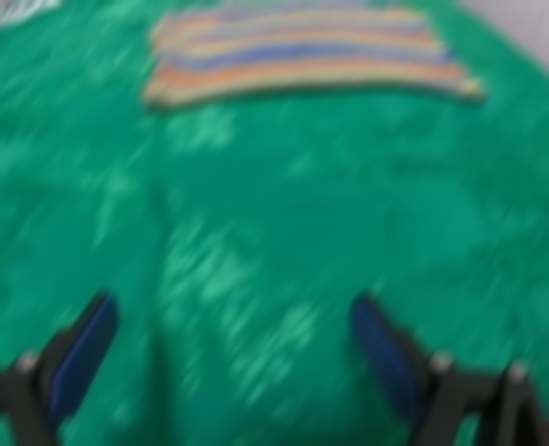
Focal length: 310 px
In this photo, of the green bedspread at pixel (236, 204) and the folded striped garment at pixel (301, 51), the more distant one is the folded striped garment.
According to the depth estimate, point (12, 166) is 8.1 inches from the camera.
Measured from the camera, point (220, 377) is 5.2 inches away.
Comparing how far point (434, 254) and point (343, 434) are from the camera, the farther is point (434, 254).
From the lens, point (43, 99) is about 10.4 inches away.
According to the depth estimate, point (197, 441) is 4.5 inches from the camera.
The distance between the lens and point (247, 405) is 4.9 inches.
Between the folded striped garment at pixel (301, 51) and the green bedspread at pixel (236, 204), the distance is 8.6 inches.
